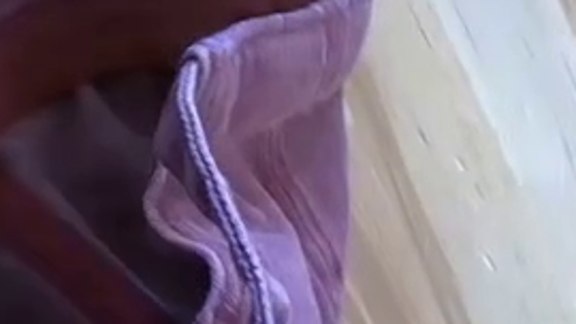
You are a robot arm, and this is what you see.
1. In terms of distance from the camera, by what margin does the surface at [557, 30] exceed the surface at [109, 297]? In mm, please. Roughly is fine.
75 mm
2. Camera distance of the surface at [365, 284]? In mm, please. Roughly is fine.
227 mm
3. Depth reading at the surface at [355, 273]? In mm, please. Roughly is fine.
227 mm
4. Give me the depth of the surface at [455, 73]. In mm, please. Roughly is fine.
251 mm
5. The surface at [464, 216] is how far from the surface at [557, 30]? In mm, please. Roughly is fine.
77 mm
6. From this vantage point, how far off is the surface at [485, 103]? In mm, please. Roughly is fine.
250 mm
